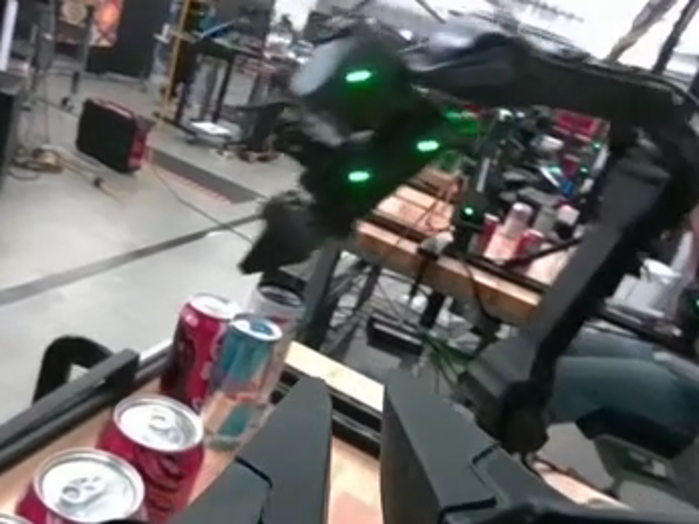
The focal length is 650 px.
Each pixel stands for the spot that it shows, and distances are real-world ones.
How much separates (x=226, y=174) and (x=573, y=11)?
277.3cm

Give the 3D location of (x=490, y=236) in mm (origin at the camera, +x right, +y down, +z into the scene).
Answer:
(405, -72, 1970)

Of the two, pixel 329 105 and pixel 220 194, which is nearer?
pixel 329 105

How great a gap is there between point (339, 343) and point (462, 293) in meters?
1.102

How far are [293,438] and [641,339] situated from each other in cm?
202.5

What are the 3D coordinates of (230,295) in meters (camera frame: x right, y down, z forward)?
(-0.606, 0.168, 3.269)

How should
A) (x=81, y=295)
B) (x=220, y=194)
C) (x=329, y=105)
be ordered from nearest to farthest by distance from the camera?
(x=329, y=105), (x=81, y=295), (x=220, y=194)

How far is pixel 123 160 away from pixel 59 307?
2.190m

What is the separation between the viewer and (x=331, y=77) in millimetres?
483

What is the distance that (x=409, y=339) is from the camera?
2.810 meters

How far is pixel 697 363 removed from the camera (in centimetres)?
187.9

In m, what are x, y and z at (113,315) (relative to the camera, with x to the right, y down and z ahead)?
(-0.984, 0.221, 2.626)

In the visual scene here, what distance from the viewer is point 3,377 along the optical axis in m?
1.968

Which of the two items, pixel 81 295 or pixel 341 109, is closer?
pixel 341 109

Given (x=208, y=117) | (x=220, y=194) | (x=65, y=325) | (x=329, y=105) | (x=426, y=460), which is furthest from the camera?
(x=208, y=117)

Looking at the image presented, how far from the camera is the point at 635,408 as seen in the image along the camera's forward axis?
1918 mm

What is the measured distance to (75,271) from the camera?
2.880 metres

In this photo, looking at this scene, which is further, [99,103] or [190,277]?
[99,103]

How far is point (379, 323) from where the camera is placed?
9.364ft

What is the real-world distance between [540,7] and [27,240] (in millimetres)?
3807

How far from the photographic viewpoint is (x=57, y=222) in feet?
10.908

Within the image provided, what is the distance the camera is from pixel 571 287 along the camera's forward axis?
0.686 metres

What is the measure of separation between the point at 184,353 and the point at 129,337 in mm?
1991
